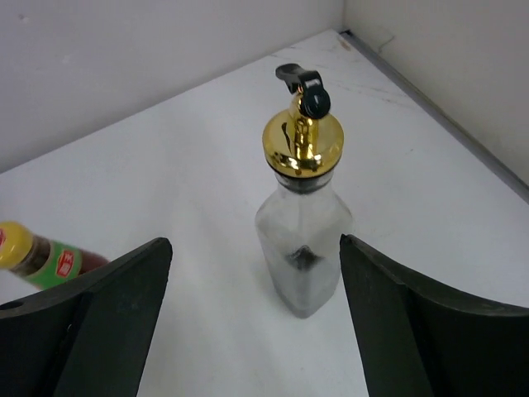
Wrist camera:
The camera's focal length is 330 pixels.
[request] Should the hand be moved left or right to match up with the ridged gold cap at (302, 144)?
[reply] Looks like right.
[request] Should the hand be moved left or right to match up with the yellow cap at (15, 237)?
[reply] Looks like left.
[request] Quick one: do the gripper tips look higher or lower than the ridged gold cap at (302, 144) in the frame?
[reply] The gripper tips are lower in the frame.
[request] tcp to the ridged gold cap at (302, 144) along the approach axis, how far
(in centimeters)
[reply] It's 2.0 centimeters.
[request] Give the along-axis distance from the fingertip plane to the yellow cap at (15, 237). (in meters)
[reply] Something like 0.042 meters.
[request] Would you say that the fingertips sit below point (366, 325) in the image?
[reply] No.
